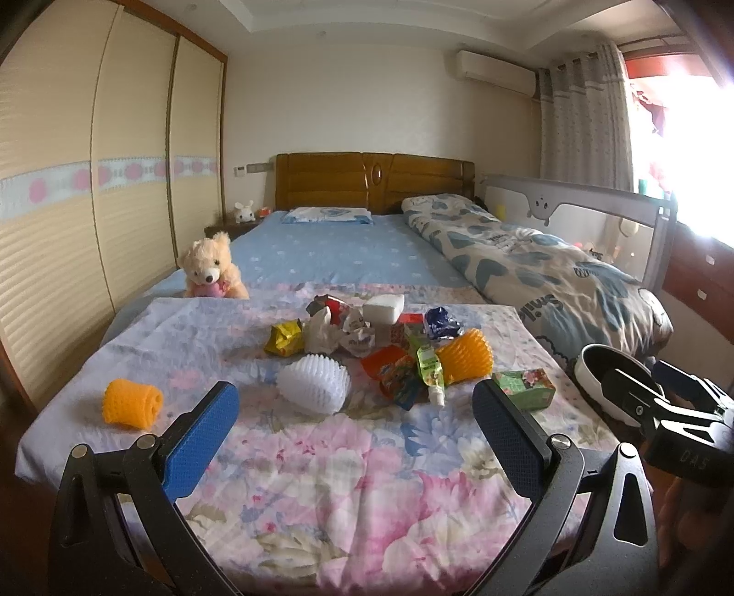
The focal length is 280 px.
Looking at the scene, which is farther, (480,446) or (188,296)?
(188,296)

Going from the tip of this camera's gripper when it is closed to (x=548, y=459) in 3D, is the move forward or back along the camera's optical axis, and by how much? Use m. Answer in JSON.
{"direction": "back", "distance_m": 0.075}

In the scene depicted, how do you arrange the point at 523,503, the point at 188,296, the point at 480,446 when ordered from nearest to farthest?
1. the point at 523,503
2. the point at 480,446
3. the point at 188,296

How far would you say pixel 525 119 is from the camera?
77.19 inches

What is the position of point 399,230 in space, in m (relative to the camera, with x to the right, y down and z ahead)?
(0.300, -0.461, 1.791)

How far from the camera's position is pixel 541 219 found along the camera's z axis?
1.342 m

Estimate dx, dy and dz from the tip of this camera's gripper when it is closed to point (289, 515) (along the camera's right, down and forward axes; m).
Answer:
(-0.055, 0.151, 0.059)

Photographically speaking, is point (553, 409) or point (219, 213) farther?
point (219, 213)

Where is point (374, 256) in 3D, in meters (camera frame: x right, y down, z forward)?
(0.091, -0.196, 1.229)

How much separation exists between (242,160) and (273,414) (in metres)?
2.621

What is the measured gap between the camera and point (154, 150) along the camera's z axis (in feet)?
4.421

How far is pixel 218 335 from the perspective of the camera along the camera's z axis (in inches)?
18.43

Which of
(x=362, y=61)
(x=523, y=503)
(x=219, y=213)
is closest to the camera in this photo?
(x=523, y=503)

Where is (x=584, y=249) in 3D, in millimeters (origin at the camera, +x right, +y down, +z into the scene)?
(1086, -245, 987)

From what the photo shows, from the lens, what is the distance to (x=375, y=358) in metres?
0.360

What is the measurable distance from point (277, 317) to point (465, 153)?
2.442m

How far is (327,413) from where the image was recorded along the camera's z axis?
301mm

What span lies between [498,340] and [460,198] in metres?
2.007

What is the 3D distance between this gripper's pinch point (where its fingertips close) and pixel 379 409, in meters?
0.214

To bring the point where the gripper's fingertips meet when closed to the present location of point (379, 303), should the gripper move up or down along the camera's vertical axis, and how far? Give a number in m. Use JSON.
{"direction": "up", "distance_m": 0.032}

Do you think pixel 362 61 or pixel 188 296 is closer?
pixel 188 296

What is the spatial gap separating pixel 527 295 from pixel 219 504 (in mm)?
759

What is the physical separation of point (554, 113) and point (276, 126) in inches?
101.00

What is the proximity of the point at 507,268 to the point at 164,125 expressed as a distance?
2.214m

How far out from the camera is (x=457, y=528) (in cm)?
17.1

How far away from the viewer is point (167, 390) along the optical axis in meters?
0.322

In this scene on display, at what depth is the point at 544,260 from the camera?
83.2 cm
